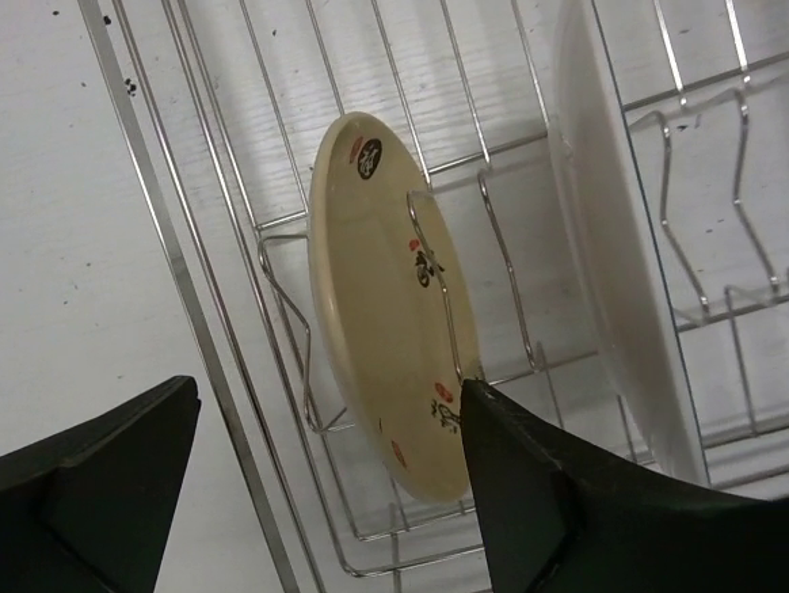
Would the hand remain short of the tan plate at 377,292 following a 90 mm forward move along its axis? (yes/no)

no

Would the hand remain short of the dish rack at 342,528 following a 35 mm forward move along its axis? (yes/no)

no

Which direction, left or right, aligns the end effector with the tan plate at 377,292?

The tan plate at 377,292? right.

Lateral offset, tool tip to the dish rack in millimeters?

From here, 4 mm right.

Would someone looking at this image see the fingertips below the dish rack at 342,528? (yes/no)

No.

